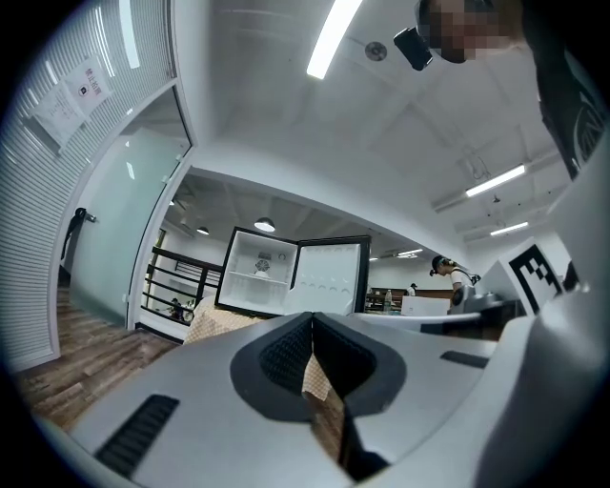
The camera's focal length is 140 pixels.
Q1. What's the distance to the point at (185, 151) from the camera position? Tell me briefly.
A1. 131 cm.

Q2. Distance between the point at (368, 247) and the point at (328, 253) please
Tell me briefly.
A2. roughly 19 cm

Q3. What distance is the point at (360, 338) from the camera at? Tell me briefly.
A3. Close to 7 cm.

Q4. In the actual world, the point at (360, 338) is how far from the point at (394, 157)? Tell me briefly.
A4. Around 348 cm, point to point.

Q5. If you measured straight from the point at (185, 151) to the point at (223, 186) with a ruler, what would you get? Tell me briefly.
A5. Roughly 181 cm.

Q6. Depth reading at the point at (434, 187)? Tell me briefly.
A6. The point at (434, 187) sits about 279 cm away.

